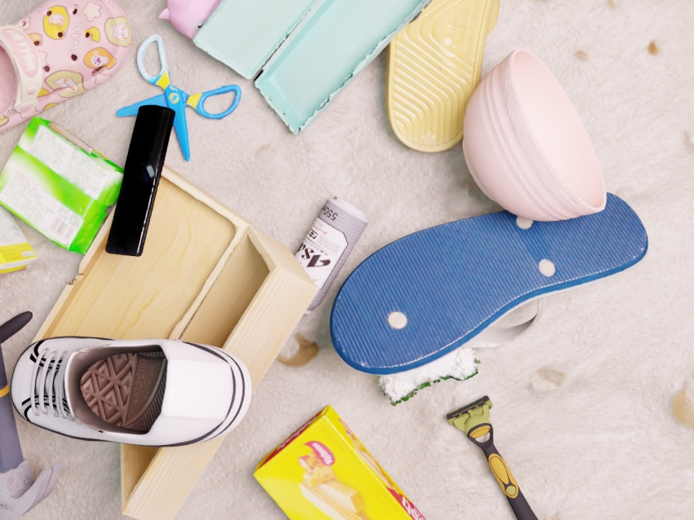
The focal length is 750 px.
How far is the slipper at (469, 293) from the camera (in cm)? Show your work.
Opposite edges: (331, 341), (623, 199)
Physical size parallel to the image plane ~ 28.8 cm
Size in the image = sqrt((623 - 331)**2 + (341 - 199)**2) = 325 px
Depth = focal length * physical size / size in the image = 750 * 28.8 / 325 = 66.5 cm
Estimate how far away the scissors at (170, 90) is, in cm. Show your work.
Opposite edges: (138, 46), (236, 108)
Physical size parallel to the image plane ~ 11.1 cm
Size in the image = sqrt((236 - 138)**2 + (108 - 46)**2) = 116 px
Depth = focal length * physical size / size in the image = 750 * 11.1 / 116 = 71.8 cm
